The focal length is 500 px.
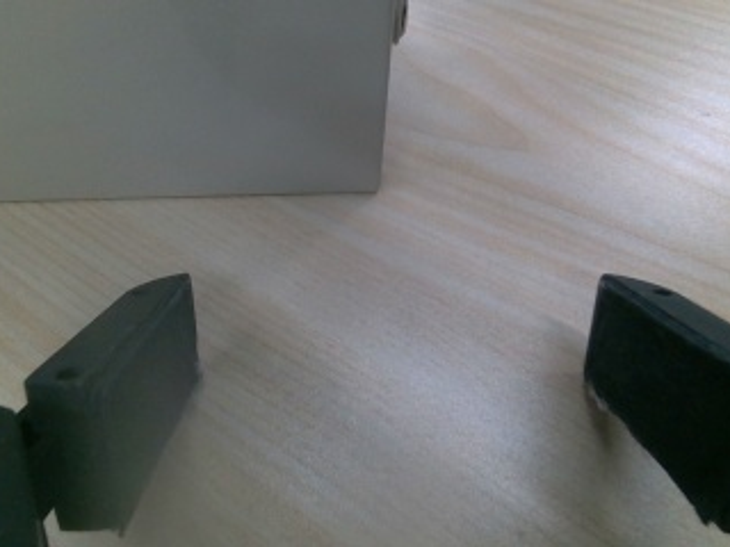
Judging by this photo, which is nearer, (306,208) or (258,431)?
(258,431)

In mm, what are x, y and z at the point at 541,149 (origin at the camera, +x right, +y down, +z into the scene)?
(48, -34, 137)

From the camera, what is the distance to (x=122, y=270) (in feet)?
0.383

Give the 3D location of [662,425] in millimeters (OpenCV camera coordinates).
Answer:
(45, 23, 76)

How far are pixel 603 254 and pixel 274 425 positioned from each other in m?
0.086

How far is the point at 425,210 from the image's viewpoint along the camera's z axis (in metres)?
0.126

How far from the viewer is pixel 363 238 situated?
0.122 m

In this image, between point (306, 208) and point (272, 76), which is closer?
point (272, 76)

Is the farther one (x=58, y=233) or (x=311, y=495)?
(x=58, y=233)

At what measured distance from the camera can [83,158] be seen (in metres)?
0.101

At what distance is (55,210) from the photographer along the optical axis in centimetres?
12.4

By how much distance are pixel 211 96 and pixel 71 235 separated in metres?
0.051

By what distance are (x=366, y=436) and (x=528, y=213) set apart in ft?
0.225

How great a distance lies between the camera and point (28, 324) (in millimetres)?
109

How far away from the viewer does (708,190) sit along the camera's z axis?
131mm

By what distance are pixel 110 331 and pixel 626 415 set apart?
0.267ft

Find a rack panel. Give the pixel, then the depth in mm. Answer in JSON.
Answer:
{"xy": [128, 96], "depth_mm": 92}

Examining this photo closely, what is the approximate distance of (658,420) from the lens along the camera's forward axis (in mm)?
76
